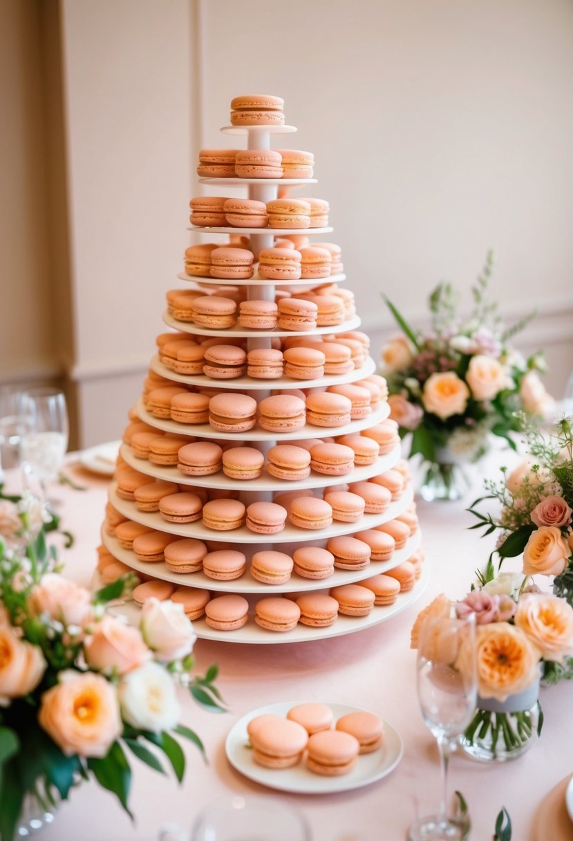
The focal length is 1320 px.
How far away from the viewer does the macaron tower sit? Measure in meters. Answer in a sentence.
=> Looking through the camera, the macaron tower is about 1.34 metres away.
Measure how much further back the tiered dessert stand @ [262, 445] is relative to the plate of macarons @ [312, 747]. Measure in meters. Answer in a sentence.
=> Seen from the camera, the tiered dessert stand @ [262, 445] lies further off than the plate of macarons @ [312, 747] by about 0.23 metres.
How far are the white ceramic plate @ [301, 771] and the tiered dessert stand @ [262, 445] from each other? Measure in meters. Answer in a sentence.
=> The actual distance between the white ceramic plate @ [301, 771] and the tiered dessert stand @ [262, 445] is close to 0.36 metres.
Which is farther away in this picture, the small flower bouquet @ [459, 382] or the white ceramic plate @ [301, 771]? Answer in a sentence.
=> From the camera's viewpoint, the farther of the small flower bouquet @ [459, 382] and the white ceramic plate @ [301, 771] is the small flower bouquet.
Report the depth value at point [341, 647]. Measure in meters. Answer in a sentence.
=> By my estimate, point [341, 647] is 1.36 metres from the camera.
